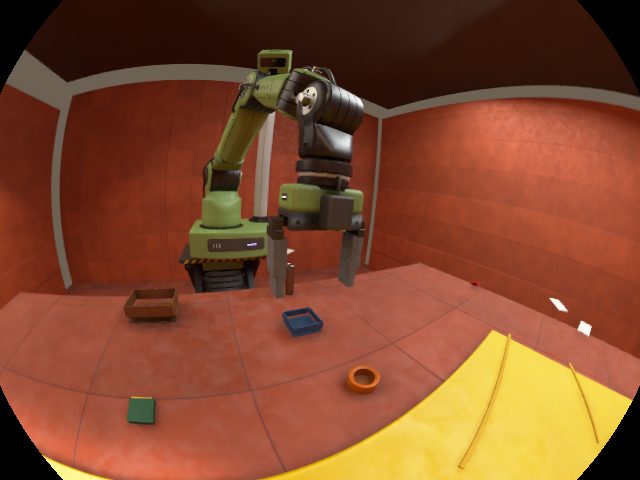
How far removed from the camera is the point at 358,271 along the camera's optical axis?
300.3 centimetres

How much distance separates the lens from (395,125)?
243.3 cm

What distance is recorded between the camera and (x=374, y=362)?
346 mm

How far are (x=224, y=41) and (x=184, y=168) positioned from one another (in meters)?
1.360

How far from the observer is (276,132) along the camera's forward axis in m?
2.232

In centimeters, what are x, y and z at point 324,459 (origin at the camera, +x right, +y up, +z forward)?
(0.5, -25.2, 15.0)

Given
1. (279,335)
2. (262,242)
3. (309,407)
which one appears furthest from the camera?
(262,242)

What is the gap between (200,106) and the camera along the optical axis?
1.739 meters

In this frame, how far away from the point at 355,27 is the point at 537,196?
6.520ft

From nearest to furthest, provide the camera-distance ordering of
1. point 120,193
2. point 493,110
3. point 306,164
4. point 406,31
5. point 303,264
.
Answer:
point 306,164 → point 406,31 → point 493,110 → point 120,193 → point 303,264

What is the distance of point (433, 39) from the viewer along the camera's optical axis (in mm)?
944

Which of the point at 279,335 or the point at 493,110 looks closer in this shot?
the point at 279,335

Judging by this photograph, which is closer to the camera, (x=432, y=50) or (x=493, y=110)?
(x=432, y=50)

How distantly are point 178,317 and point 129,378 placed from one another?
0.694 feet

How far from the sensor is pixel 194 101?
5.535ft

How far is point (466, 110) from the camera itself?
5.001ft

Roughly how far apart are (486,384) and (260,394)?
38.7 cm

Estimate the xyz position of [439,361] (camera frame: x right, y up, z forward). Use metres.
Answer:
(0.242, -0.246, 0.332)

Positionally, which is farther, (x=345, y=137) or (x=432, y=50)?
(x=432, y=50)

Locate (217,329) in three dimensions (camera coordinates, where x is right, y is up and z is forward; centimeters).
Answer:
(-22.2, -19.4, 39.5)

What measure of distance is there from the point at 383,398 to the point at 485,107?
2412 mm

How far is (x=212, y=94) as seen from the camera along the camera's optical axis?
5.763 ft

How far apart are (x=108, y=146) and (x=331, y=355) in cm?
280.6
